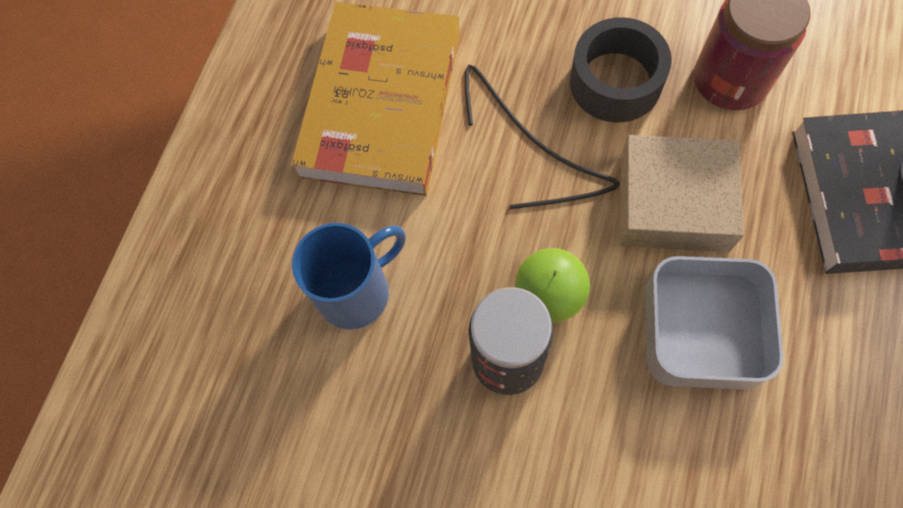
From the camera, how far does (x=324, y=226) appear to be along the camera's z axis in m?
0.695

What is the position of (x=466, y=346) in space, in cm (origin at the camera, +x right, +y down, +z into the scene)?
(1.5, 9.3, 75.4)

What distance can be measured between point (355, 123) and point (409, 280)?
0.179 metres

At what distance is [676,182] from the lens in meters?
0.750

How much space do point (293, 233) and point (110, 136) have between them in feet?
4.329

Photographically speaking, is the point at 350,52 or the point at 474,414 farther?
the point at 350,52

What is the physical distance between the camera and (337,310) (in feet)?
2.286

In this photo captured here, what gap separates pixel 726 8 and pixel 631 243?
0.802 ft

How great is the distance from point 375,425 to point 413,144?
291 mm

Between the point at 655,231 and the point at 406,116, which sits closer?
the point at 655,231

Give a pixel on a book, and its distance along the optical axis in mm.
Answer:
(378, 99), 818 mm

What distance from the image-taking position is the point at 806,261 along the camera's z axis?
76.6 cm

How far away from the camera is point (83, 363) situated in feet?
2.518

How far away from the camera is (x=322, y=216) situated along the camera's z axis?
2.655 feet

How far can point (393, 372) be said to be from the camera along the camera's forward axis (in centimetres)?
74.9

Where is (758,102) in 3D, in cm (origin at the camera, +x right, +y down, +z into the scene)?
(33.1, -16.3, 81.6)

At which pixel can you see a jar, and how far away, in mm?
[509,340], 612 mm

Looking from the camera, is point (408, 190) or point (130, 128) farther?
point (130, 128)

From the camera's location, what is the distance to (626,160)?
0.770 m
